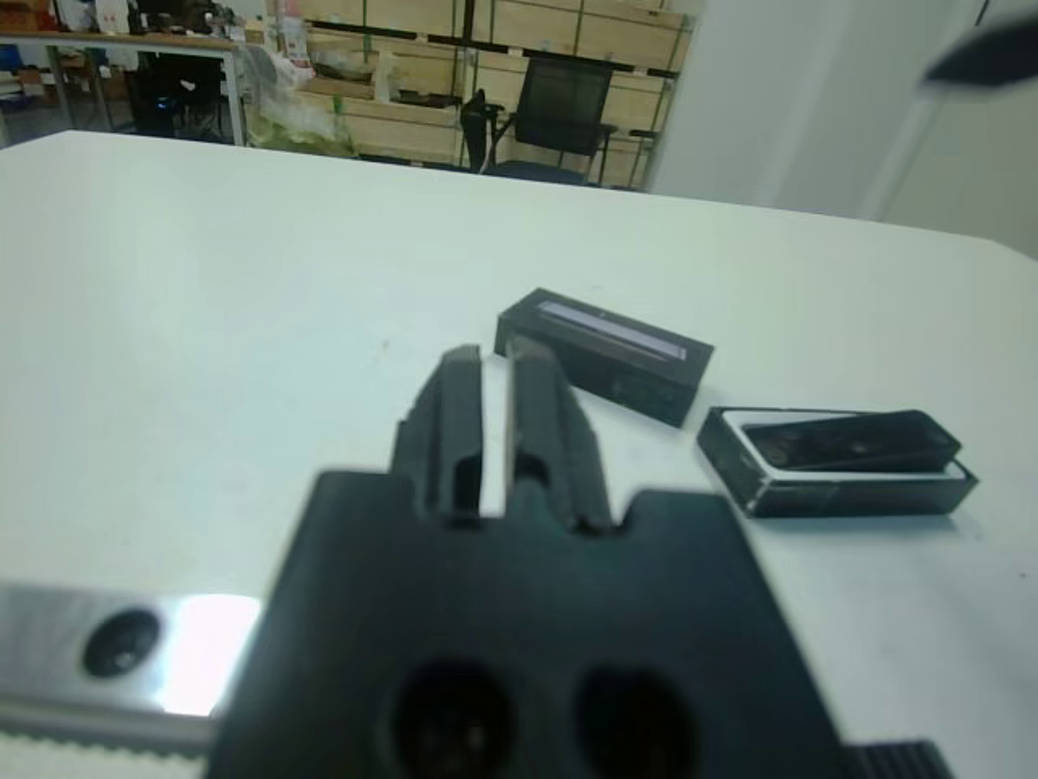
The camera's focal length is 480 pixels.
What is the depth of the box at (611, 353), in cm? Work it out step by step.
True span: about 10.7 cm
Opposite edges: (506, 311), (696, 387)
Span in the image = sqrt((696 - 506)^2 + (387 - 311)^2) = 205 px
Distance = focal length * true span / span in the image = 480 * 10.7 / 205 = 25.1 cm
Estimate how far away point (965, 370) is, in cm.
34.8
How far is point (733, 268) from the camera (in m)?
0.465
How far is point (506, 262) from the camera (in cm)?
41.2
